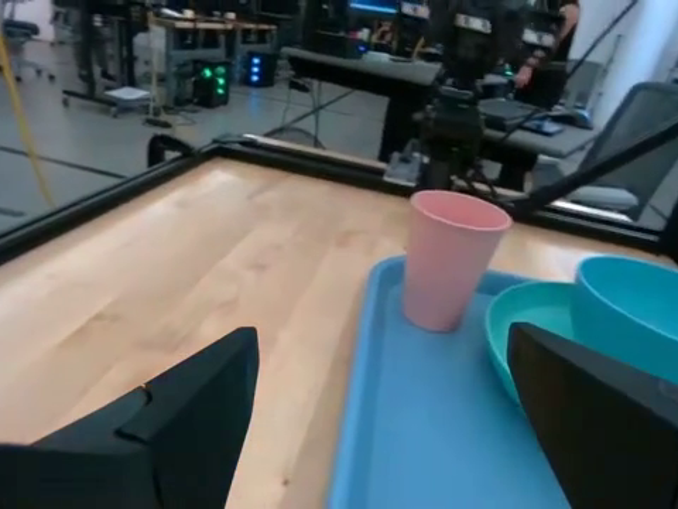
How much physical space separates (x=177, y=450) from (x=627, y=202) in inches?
68.64

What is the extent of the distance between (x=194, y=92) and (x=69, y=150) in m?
2.160

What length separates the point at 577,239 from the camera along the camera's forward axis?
2.267ft

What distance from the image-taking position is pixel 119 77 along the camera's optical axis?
4.583m

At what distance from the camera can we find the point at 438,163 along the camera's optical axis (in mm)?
710

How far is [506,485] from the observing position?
276 mm

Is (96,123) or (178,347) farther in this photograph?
(96,123)

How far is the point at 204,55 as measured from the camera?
4997 millimetres

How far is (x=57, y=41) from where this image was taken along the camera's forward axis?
4.694 metres

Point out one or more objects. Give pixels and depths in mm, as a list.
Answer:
- pink cup (454, 255): 376 mm

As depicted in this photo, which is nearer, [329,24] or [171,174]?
[171,174]

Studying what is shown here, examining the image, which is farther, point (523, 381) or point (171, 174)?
point (171, 174)

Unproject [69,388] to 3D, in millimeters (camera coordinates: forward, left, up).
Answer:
(289, 172, -86)

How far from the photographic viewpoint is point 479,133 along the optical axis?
66.7 cm

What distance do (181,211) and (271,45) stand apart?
19.106 feet

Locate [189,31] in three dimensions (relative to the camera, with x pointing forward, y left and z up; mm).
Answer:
(4770, 1558, 2324)

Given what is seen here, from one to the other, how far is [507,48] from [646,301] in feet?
0.958

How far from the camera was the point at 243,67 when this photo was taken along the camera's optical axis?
5.590m
